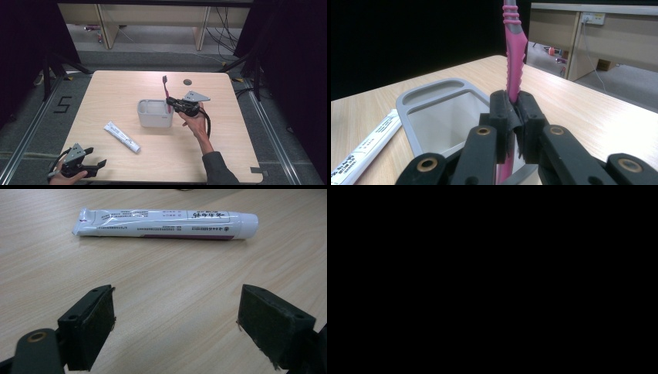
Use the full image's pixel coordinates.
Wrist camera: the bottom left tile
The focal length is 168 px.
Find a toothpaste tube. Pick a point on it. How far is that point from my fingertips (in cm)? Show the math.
Where the fingertips would meet: pixel (177, 292), depth ≈ 11.4 cm
Toothpaste tube: pixel (166, 223), depth ≈ 17.7 cm
Forward = object depth - fingertip depth = 17.7 - 11.4 = 6.3 cm
Right of the fingertips ≈ -0.7 cm
Down from the fingertips ≈ -6.8 cm
Total distance = √(forward² + right² + down²) = √(6.3² + (-0.7)² + (-6.8)²) = 9.3 cm
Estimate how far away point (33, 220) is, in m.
0.190
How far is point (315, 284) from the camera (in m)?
0.173
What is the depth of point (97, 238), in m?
0.183
